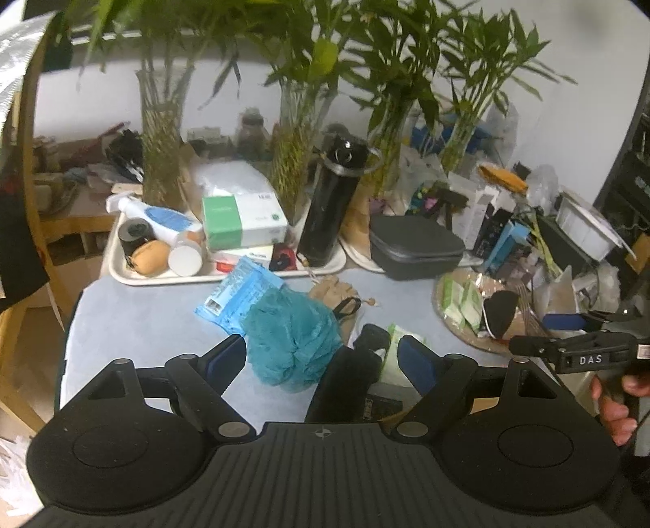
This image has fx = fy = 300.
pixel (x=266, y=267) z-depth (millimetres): 496
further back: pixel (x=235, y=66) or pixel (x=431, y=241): pixel (x=431, y=241)
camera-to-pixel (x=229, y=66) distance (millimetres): 434
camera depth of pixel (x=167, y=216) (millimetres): 481
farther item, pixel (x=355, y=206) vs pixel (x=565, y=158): pixel (x=565, y=158)
